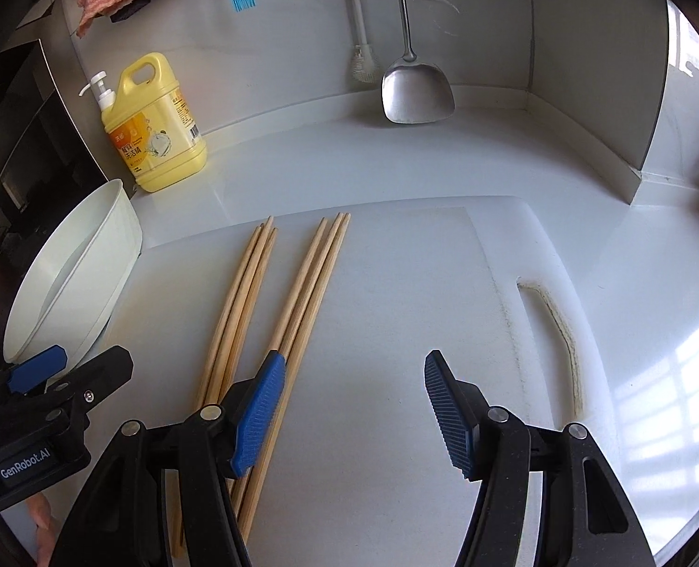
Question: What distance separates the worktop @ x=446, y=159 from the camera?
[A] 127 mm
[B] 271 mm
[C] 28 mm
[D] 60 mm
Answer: [B]

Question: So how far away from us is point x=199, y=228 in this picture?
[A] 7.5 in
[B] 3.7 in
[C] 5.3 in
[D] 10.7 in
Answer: [D]

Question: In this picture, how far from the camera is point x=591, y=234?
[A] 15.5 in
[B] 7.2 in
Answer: [B]

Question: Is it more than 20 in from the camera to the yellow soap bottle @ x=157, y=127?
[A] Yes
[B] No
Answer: [B]

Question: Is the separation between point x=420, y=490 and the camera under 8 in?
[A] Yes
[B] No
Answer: [A]

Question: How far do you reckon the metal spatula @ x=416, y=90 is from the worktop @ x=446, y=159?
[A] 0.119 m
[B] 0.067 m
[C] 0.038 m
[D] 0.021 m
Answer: [A]

